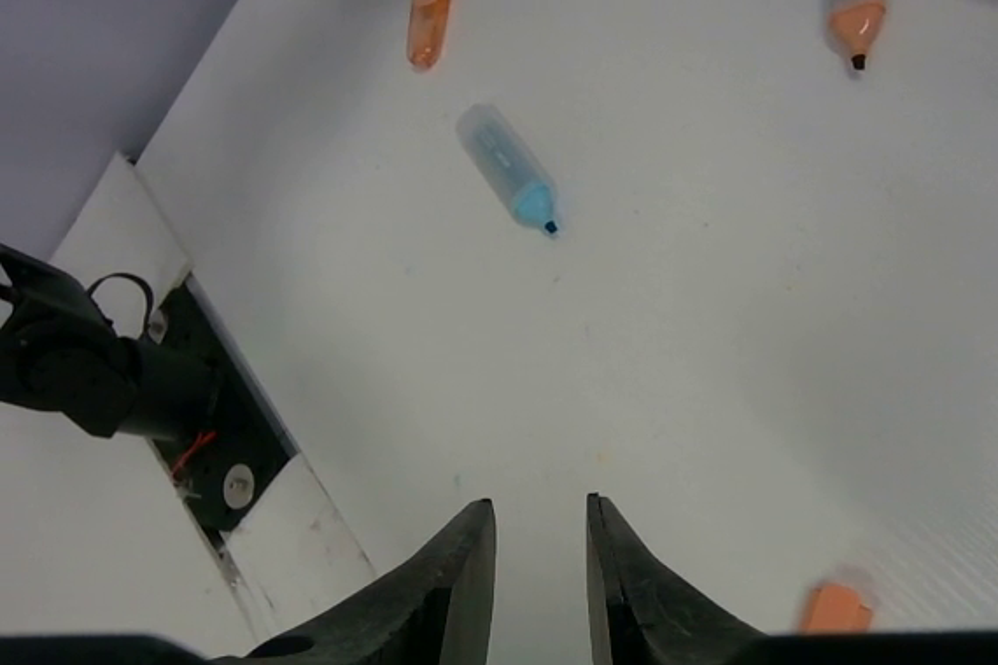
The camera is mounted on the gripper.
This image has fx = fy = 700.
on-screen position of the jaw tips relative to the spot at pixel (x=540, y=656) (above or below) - above
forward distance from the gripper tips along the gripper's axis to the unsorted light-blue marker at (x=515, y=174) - 259 mm
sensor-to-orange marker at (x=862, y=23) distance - 293 mm
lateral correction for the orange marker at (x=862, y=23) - right
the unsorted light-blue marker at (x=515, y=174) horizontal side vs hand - left
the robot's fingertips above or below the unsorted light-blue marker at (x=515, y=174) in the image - below
